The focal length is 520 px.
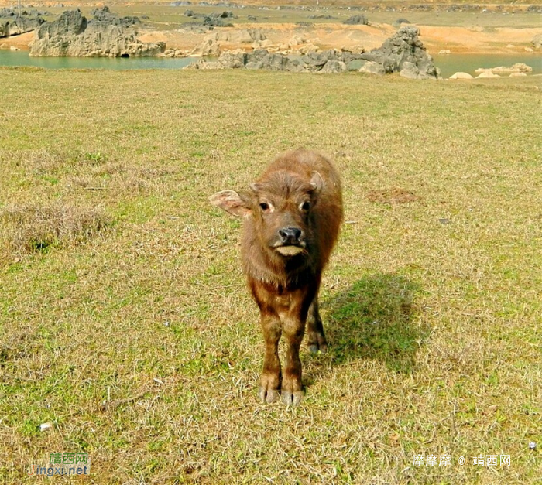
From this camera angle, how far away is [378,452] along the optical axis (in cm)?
347

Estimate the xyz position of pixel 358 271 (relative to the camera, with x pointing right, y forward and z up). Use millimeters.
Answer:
(1002, 5938, -335)

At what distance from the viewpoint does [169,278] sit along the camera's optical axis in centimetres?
571

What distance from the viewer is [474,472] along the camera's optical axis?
3.34 m

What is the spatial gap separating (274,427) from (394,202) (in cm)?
511

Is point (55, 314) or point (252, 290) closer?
point (252, 290)

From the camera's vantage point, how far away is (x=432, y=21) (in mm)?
78812

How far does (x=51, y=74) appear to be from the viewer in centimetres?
2273

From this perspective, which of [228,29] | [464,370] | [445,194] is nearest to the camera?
[464,370]

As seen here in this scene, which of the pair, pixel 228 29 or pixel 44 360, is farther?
pixel 228 29

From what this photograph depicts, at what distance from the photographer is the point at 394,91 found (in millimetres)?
19766

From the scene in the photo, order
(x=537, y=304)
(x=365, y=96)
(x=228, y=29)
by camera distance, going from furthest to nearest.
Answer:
(x=228, y=29) → (x=365, y=96) → (x=537, y=304)

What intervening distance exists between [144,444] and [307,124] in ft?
36.2

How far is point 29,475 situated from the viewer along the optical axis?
3281 millimetres

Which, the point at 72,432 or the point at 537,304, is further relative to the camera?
the point at 537,304

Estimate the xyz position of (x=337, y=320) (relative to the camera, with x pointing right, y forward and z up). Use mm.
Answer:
(638, 5023, -754)

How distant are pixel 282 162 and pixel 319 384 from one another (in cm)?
191

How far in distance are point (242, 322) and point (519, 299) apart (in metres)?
2.88

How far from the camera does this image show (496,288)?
563 cm

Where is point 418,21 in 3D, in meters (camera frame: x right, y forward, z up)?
(22.34, 78.88, 33.53)

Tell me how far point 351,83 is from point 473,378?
1958 centimetres

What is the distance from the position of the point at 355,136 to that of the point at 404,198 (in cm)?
449

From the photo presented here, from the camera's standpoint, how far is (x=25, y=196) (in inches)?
305
